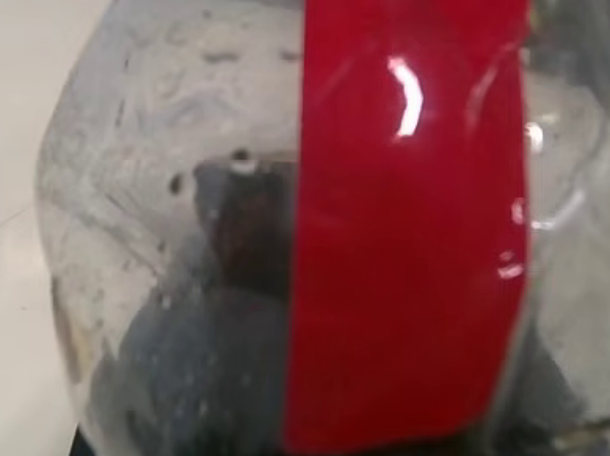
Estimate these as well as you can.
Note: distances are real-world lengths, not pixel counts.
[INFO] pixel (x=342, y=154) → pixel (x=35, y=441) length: 17.7 cm
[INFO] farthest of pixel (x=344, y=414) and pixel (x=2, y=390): pixel (x=2, y=390)
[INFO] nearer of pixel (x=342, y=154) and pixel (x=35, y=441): pixel (x=342, y=154)
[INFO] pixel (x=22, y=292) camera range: 28.0 cm
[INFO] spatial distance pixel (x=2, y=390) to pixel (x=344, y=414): 18.5 cm
